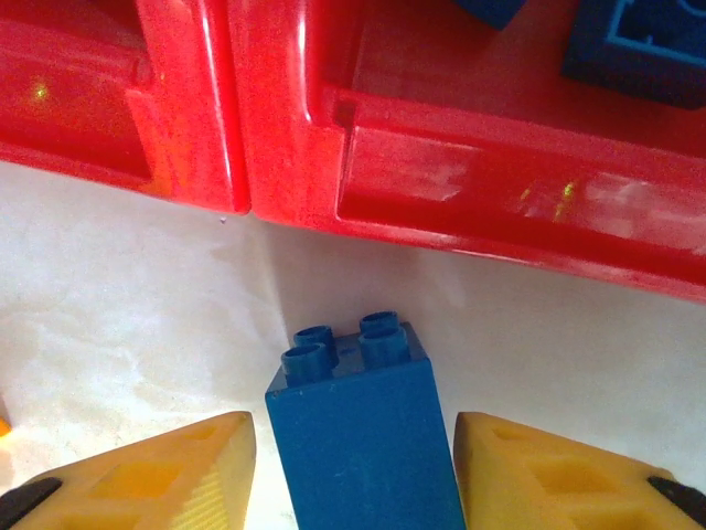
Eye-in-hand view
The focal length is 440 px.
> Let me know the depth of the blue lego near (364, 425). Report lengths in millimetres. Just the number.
80
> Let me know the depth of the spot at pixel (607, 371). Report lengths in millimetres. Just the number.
112
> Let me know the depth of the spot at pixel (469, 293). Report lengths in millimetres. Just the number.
110
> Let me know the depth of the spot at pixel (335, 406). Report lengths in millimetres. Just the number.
80
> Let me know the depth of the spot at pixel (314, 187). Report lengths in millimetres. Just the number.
68
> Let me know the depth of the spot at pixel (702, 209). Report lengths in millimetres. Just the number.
65
